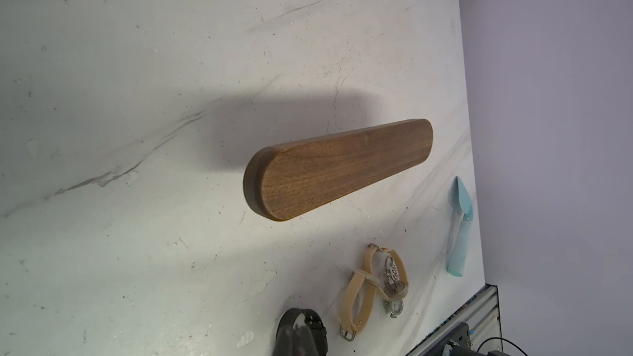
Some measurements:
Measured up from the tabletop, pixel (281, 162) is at 9 cm.
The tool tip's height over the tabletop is 15 cm.
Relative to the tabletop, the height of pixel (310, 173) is 8 cm.
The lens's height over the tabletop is 23 cm.
